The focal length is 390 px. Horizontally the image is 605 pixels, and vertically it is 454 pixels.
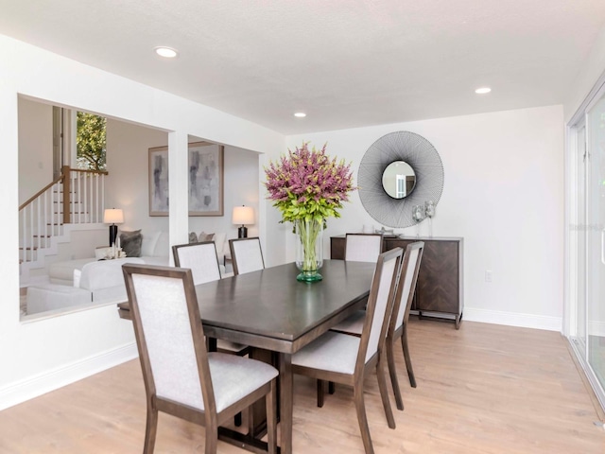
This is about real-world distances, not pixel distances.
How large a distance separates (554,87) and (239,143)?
313cm

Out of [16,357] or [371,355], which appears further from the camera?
[16,357]

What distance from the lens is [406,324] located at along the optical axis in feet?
8.76

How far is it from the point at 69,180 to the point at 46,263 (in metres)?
1.50

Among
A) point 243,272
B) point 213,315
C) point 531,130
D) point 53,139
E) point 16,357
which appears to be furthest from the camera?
point 53,139

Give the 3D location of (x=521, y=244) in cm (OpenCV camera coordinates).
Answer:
(235, 19, 413)

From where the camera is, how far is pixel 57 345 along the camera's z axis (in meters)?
2.72

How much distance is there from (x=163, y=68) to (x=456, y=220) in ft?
11.2

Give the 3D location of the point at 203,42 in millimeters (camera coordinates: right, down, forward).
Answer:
(-638, -1193, 2488)

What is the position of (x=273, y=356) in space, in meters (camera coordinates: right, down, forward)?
(-0.15, 0.69, 2.05)

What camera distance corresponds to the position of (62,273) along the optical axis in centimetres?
540

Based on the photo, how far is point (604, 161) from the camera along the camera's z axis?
8.41 feet

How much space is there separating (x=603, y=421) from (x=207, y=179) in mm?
5353

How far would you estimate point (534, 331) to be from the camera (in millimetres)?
3930

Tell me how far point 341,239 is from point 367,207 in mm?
606

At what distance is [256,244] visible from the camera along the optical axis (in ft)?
11.6

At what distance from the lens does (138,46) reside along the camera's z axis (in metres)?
2.55

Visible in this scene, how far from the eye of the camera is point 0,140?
2424mm

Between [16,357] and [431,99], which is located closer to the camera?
[16,357]

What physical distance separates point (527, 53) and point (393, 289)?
1.94m

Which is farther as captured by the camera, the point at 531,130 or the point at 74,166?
the point at 74,166

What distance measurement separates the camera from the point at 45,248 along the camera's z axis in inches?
244

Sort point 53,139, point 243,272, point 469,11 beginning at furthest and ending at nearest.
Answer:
1. point 53,139
2. point 243,272
3. point 469,11
